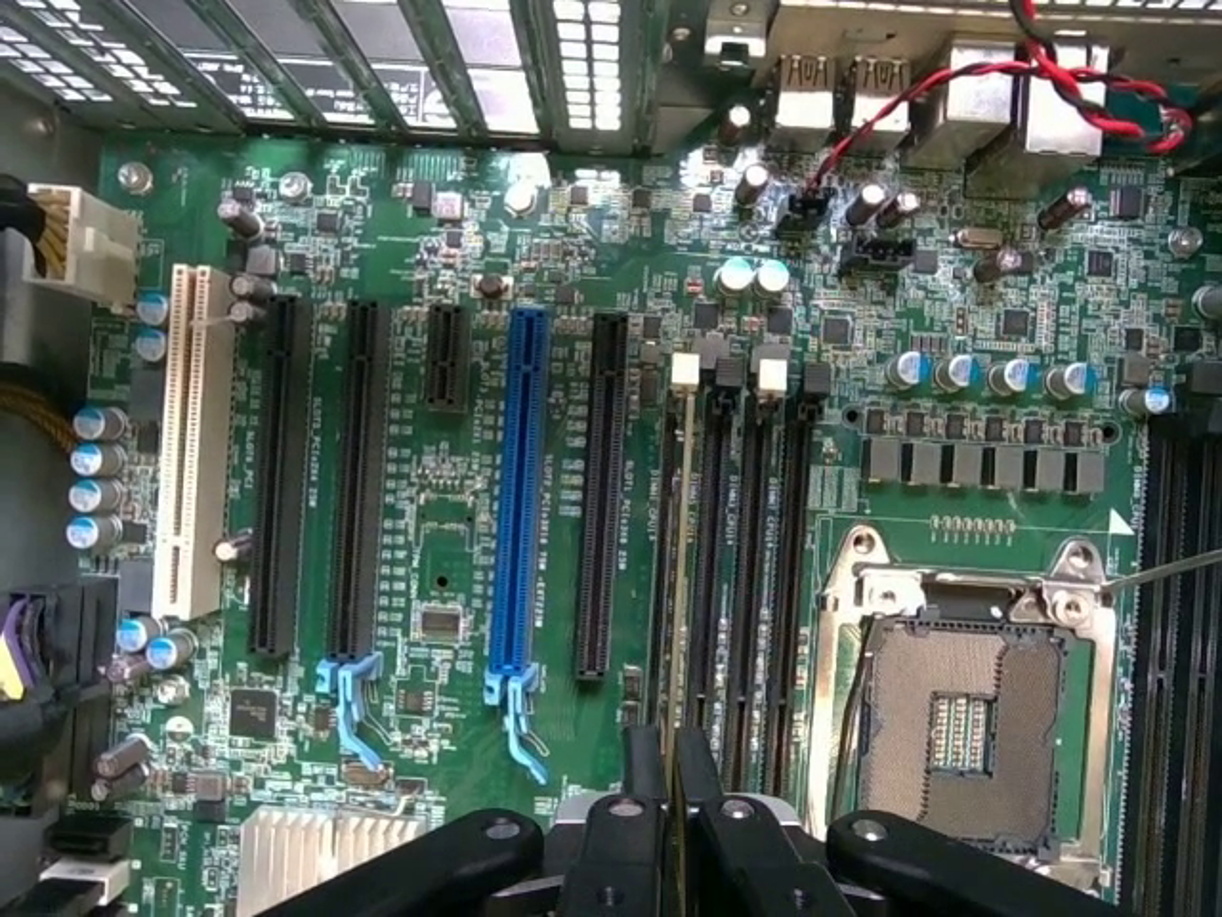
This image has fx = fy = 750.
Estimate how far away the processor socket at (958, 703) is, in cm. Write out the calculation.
Physical span ≈ 7.7 cm
Endpoints: (816, 692), (1111, 715)
Apparent span = √((1111 - 816)² + (715 - 692)²) = 296 px
Depth = focal length · physical span / apparent span = 750 · 7.7 / 296 = 19.5 cm
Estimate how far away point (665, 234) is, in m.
0.195
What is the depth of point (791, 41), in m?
0.170
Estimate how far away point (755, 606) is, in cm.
19.3
